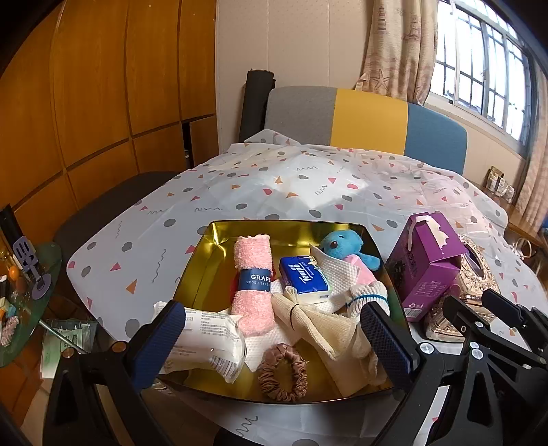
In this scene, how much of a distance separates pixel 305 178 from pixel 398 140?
64.5cm

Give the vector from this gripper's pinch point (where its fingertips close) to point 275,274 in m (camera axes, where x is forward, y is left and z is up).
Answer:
(0.199, -0.007, -0.020)

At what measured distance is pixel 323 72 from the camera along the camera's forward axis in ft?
3.135

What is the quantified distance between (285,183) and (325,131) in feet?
1.906

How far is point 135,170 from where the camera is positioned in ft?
2.867

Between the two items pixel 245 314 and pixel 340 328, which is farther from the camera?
pixel 245 314

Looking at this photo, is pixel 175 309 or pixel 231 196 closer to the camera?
pixel 175 309

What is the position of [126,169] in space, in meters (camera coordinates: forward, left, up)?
(0.818, 0.719, 0.348)

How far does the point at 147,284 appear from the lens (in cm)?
31.1

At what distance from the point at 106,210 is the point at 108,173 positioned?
1.135 ft

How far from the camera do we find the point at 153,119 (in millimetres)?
870

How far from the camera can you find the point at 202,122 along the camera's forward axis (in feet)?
4.072

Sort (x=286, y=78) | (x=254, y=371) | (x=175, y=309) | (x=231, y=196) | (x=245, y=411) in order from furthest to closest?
(x=286, y=78) > (x=231, y=196) > (x=254, y=371) > (x=245, y=411) > (x=175, y=309)

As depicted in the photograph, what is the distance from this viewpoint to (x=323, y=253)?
29.7 centimetres

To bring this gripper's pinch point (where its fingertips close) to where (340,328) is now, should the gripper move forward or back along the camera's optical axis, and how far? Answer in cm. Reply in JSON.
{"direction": "forward", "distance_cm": 6.0}

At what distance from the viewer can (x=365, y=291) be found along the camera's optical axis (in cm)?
22.3

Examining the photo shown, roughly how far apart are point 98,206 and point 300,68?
1317 mm

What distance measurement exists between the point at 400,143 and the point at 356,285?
3.106 ft

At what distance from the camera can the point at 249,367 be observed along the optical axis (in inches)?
8.34

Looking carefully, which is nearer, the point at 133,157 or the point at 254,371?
the point at 254,371

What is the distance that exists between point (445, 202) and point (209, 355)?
76.9 centimetres

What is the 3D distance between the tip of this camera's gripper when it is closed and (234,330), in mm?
103

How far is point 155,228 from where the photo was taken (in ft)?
1.465

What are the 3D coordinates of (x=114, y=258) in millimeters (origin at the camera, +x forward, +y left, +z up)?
(359, 338, -40)

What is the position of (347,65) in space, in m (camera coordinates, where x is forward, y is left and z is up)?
(0.877, -0.451, 1.041)

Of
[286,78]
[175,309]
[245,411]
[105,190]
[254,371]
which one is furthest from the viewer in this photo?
[286,78]

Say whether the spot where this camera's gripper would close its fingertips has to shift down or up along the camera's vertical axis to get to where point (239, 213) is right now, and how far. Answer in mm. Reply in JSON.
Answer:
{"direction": "up", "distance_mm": 96}
